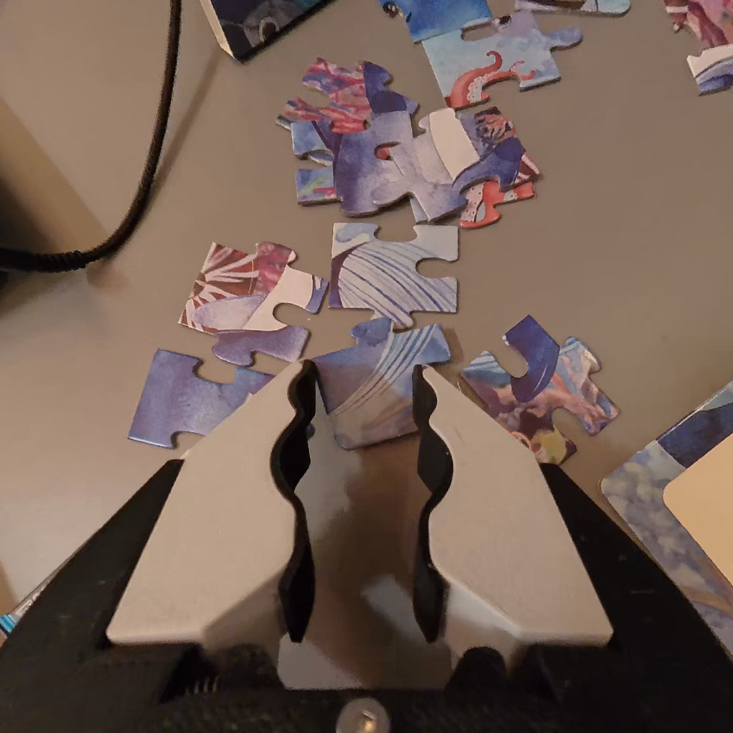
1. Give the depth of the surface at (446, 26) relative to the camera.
about 202 millimetres
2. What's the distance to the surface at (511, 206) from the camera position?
about 181 millimetres
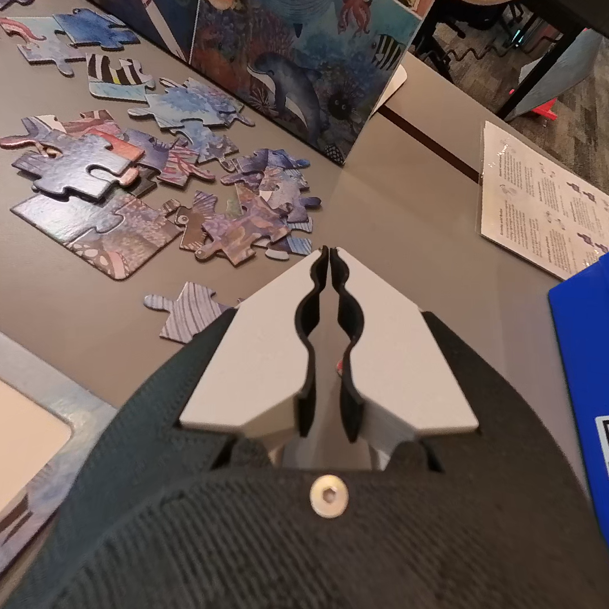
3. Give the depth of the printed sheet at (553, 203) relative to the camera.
about 343 millimetres
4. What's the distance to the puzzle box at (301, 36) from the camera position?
about 211 millimetres
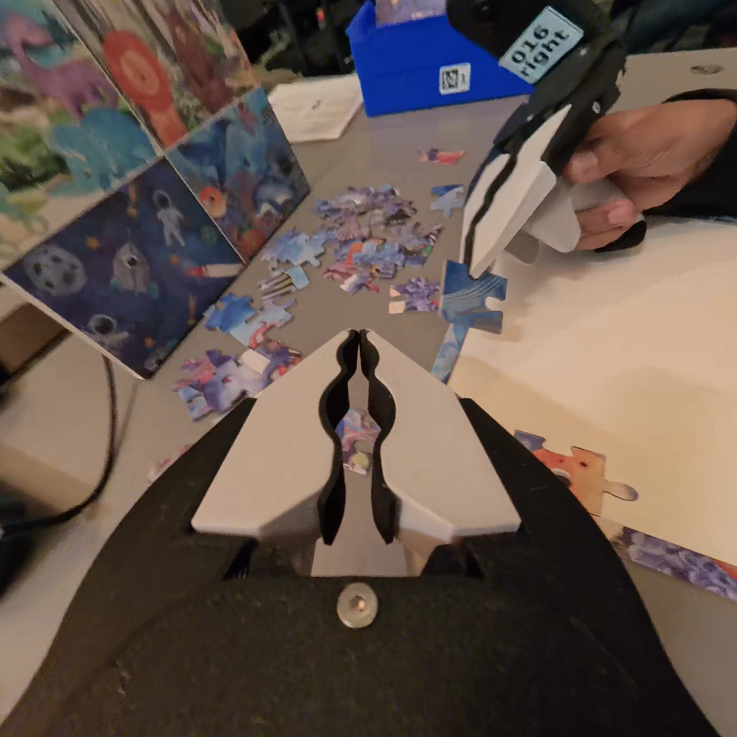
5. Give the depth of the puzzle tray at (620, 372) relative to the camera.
about 221 millimetres
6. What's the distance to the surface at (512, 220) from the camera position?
about 186 millimetres
